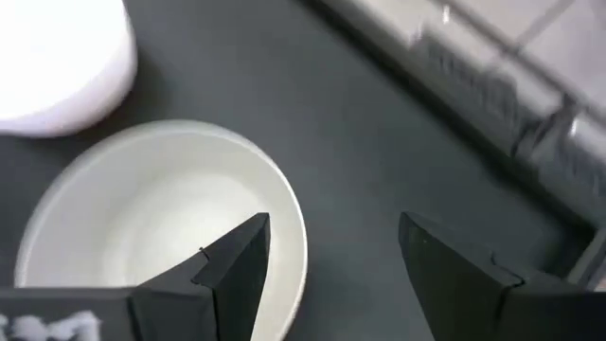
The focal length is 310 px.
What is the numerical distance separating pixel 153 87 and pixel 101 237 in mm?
132

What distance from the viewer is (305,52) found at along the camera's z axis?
0.28 metres

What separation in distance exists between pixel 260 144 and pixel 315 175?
52 mm

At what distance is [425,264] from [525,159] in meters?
0.22

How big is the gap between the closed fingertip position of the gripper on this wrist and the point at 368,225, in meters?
0.13

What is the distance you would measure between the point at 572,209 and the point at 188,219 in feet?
0.98

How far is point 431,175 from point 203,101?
0.652 feet

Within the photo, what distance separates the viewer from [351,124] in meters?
0.26

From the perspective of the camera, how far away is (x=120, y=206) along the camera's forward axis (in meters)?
0.21

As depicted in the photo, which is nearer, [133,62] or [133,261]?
[133,261]

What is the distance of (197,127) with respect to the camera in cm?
25.4

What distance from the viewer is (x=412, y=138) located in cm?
25.3

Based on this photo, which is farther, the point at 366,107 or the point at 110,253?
the point at 366,107

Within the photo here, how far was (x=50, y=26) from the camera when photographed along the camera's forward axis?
28.1 cm

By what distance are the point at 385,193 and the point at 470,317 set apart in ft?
0.57

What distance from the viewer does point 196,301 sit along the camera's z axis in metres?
0.05

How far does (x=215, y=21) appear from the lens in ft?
0.94

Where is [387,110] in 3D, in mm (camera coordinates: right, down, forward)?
(72, -53, 260)

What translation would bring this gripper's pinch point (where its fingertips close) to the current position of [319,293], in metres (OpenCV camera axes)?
(0.001, 0.067, 0.109)

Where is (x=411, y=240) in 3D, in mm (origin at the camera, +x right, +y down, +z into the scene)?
(33, 21, 94)

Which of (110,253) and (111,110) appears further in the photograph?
(111,110)

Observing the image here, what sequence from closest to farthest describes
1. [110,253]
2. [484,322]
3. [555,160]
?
[484,322] < [110,253] < [555,160]

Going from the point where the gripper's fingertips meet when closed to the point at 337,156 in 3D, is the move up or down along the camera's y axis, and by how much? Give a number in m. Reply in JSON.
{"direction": "up", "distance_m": 0.032}

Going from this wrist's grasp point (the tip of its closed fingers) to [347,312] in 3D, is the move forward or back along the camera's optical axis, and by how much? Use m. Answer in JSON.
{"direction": "forward", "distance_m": 0.105}

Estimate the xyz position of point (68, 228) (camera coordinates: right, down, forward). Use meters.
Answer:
(-0.145, 0.034, 0.187)

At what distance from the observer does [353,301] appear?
0.22m

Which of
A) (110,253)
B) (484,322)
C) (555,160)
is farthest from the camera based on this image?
(555,160)
